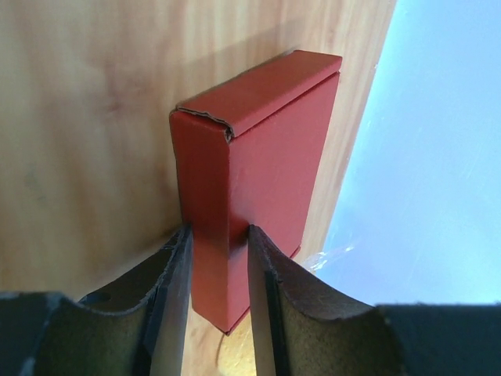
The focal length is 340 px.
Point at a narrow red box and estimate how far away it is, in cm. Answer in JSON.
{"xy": [249, 128], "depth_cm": 11.5}
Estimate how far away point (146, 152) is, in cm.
11.5
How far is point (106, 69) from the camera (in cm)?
9.1
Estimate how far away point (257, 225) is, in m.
0.152
